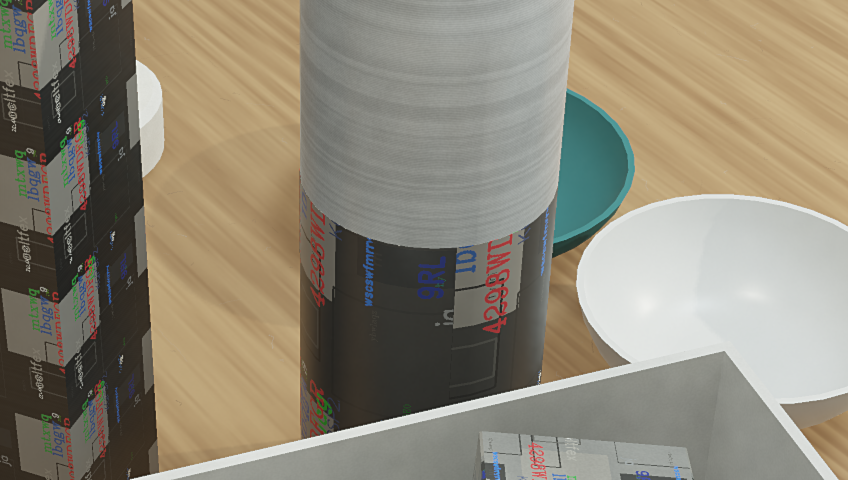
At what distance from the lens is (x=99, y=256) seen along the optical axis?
68.4 centimetres

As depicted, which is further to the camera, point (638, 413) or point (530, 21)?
point (638, 413)

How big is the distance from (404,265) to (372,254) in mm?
11

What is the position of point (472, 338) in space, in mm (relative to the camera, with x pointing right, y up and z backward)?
(16, -33, -701)

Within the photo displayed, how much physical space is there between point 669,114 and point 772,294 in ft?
0.526

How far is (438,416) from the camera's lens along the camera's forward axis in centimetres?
66.2

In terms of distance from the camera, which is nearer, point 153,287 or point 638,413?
point 638,413

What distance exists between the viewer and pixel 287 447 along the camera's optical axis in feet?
2.125

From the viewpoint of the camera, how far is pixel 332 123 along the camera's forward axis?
663 mm

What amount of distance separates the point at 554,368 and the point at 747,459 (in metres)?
0.185

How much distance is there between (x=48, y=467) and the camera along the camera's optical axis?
2.331 ft

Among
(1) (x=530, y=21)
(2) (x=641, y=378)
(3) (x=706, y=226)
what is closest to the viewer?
(1) (x=530, y=21)

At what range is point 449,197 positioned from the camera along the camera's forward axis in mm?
663

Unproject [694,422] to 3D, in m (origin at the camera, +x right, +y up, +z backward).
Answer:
(0.092, -0.062, -0.708)

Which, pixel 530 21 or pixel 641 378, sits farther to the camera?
pixel 641 378

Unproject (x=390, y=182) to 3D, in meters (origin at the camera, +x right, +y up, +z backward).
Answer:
(-0.011, 0.018, -0.662)

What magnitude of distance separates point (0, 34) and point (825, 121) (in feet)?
1.734

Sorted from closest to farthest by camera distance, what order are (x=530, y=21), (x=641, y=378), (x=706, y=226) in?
(x=530, y=21)
(x=641, y=378)
(x=706, y=226)

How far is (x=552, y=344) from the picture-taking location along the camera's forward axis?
0.882 meters

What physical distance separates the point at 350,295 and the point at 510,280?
5.4 centimetres

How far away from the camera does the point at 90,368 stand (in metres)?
0.699

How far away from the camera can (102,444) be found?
0.724 m

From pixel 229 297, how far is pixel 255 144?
0.388ft
